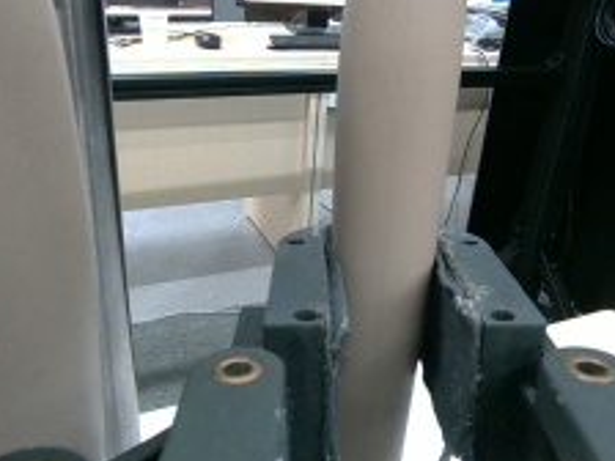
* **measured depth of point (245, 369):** 0.07 meters.
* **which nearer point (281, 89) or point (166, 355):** Point (281, 89).
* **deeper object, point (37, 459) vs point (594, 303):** Point (594, 303).
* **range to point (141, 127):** 1.63 meters.
